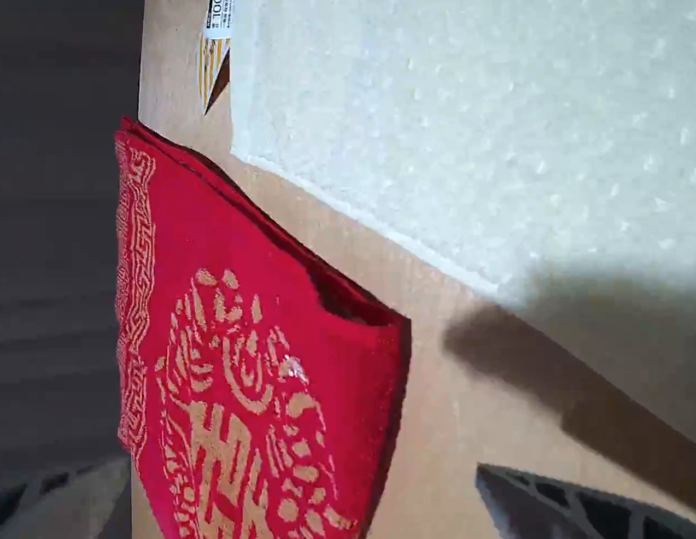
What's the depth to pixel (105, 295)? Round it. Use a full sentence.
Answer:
Pixel (105, 295) has a depth from the camera of 100 cm.
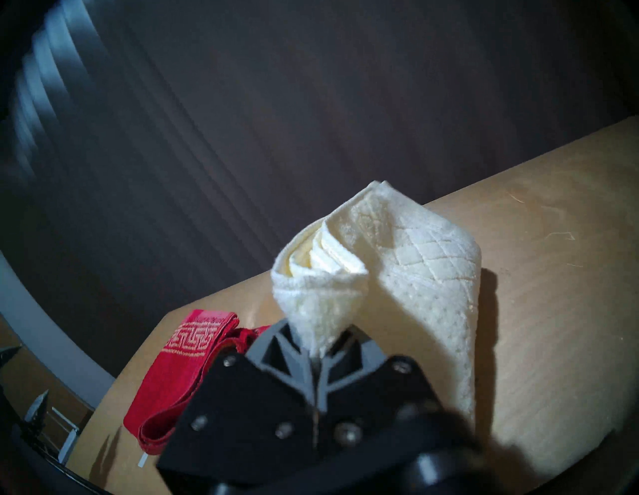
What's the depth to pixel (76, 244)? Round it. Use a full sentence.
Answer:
Pixel (76, 244) has a depth from the camera of 157 cm.
